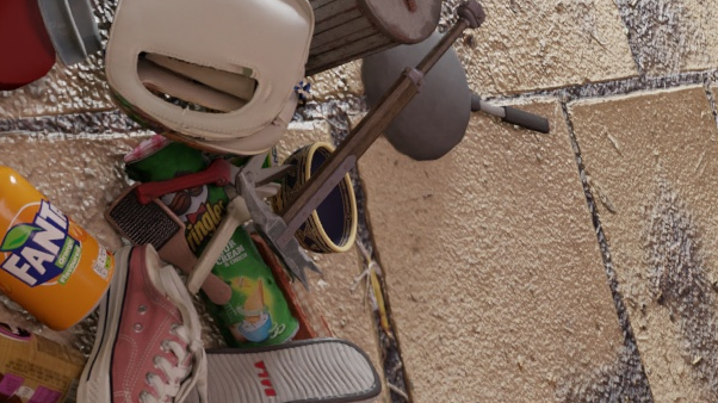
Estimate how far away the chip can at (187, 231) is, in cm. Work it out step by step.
Edges: (125, 154), (299, 334)
Actual size across the view ≈ 23.2 cm
Apparent size = √((299 - 125)² + (334 - 154)²) = 250 px
Focal length ≈ 1090 px
Depth = focal length × actual size / apparent size = 1090 × 23.2 / 250 = 101.2 cm
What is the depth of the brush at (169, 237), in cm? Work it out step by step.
Edges: (109, 206), (231, 295)
Actual size across the view ≈ 13.5 cm
Apparent size = √((231 - 109)² + (295 - 206)²) = 151 px
Depth = focal length × actual size / apparent size = 1090 × 13.5 / 151 = 97.5 cm
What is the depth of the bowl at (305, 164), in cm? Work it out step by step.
Edges: (319, 142), (318, 253)
Actual size across the view ≈ 11.4 cm
Apparent size = √((319 - 318)² + (253 - 142)²) = 111 px
Depth = focal length × actual size / apparent size = 1090 × 11.4 / 111 = 111.9 cm
